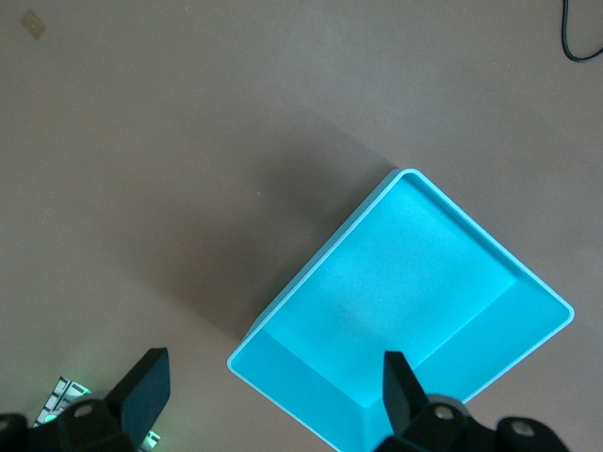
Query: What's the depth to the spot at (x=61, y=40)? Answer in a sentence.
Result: In camera coordinates, the spot at (x=61, y=40) has a depth of 18.1 in.
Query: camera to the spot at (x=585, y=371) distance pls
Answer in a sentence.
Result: Along the camera's viewing axis, the spot at (x=585, y=371) is 19.5 in out.
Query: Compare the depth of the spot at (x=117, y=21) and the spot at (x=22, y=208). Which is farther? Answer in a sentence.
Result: Between the spot at (x=117, y=21) and the spot at (x=22, y=208), the object deeper in the scene is the spot at (x=22, y=208).
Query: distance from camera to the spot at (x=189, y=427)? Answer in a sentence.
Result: The camera sees the spot at (x=189, y=427) at a depth of 24.0 in.
